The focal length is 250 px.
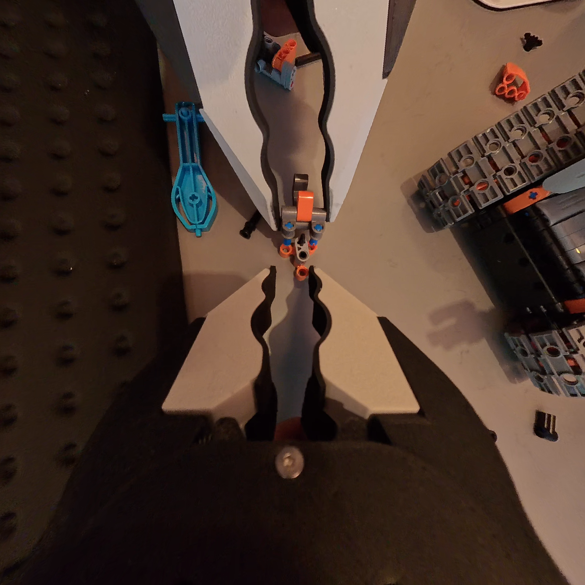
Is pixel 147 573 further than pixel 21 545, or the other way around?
pixel 21 545

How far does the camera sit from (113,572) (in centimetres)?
3.7

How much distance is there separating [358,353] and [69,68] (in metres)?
0.220

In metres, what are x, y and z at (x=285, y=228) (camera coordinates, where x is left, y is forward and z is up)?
(0.003, 0.131, 0.034)

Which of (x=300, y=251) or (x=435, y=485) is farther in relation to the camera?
(x=300, y=251)

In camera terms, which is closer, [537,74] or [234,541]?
[234,541]

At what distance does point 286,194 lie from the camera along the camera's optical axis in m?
0.169

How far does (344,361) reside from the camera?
0.249 ft

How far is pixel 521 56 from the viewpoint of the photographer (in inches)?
8.89

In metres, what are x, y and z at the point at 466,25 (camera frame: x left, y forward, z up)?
(-0.159, 0.224, 0.244)

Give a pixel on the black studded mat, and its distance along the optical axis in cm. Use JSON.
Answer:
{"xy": [79, 221], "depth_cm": 12.7}

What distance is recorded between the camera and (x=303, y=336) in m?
0.152

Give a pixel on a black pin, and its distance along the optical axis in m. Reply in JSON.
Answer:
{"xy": [250, 226], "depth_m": 0.154}

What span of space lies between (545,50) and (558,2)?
0.074 metres

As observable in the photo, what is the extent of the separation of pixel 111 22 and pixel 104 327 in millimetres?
187

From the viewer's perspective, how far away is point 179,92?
0.172 metres

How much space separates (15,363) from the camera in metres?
0.112

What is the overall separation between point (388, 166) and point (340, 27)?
11.5 cm

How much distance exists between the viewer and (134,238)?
0.130m
